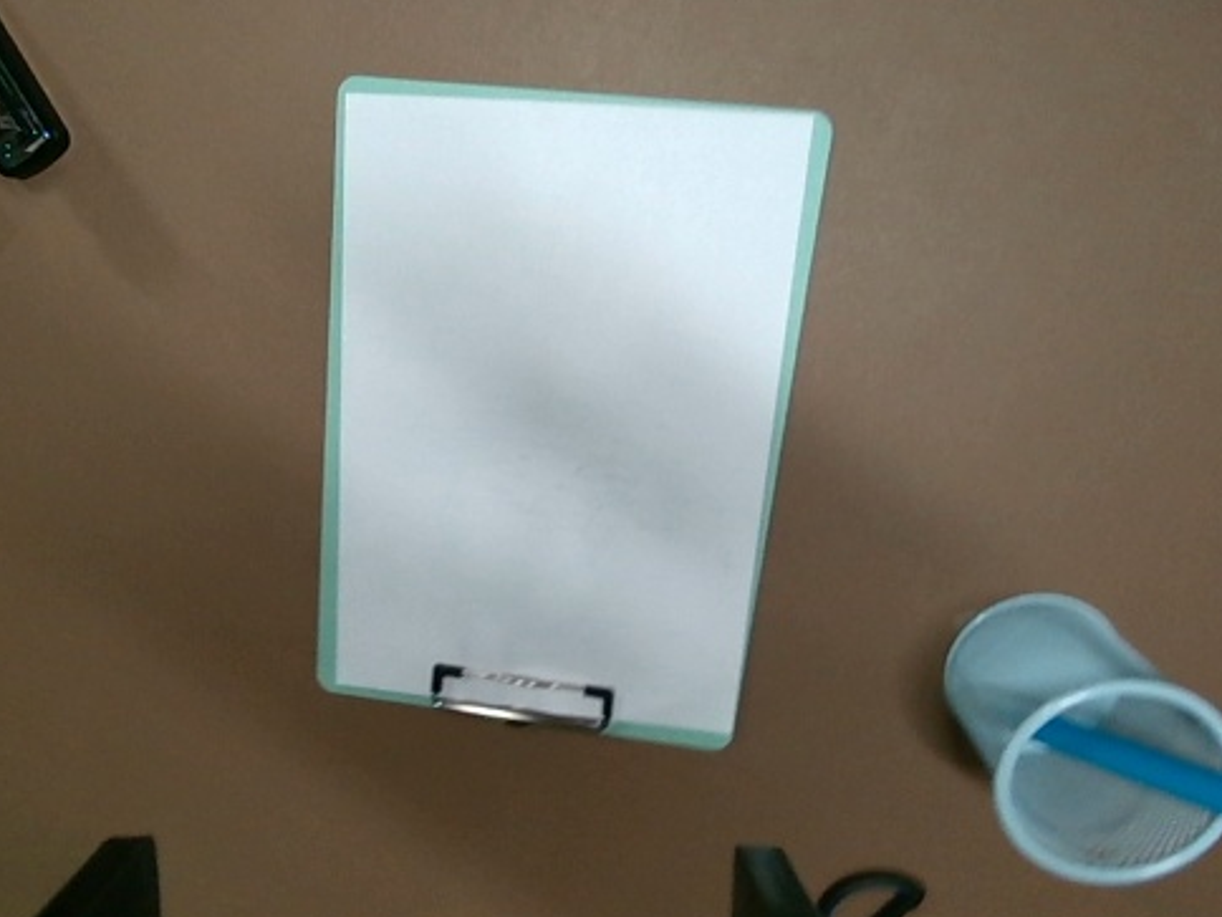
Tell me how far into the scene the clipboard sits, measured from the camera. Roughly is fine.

45 cm

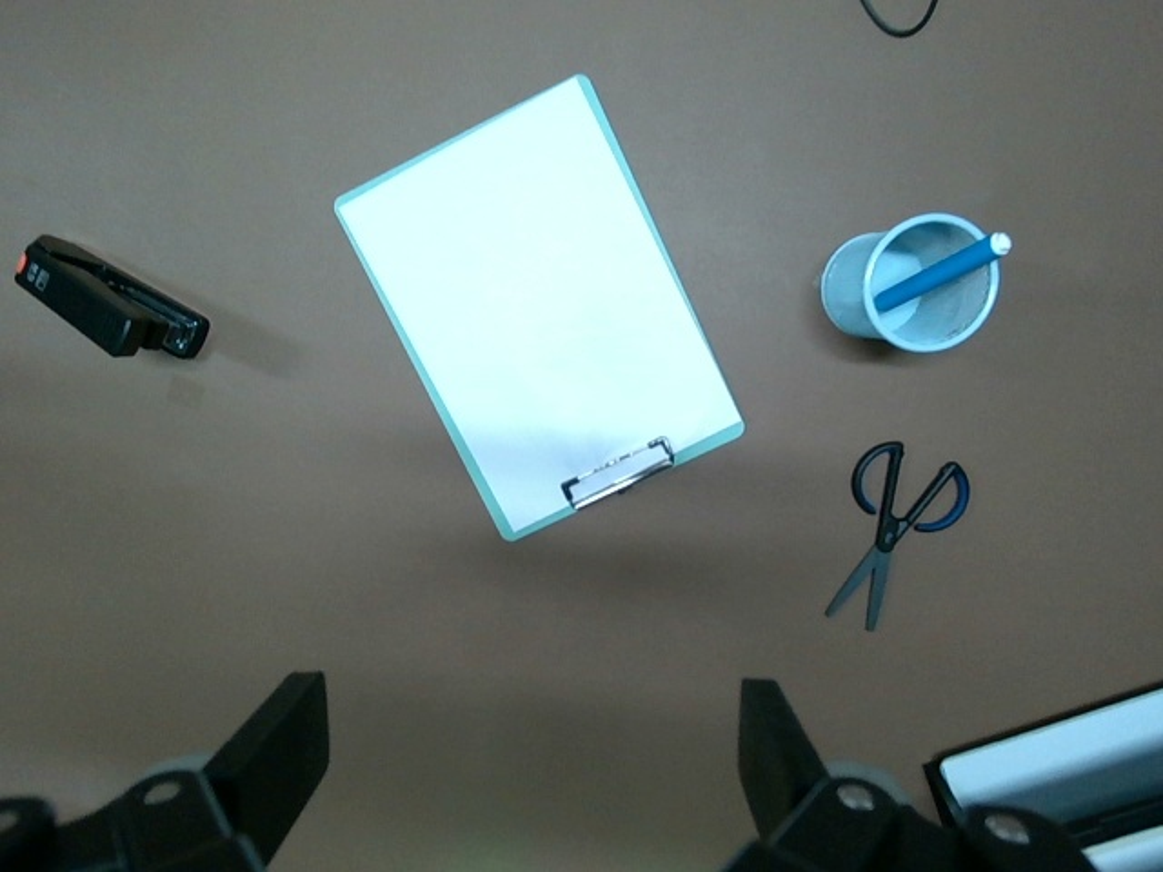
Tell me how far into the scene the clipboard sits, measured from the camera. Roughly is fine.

56 cm

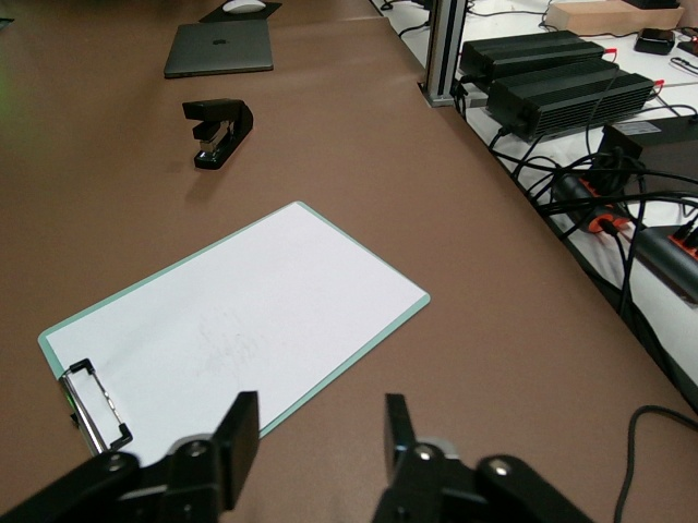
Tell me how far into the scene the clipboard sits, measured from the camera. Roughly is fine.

41 cm

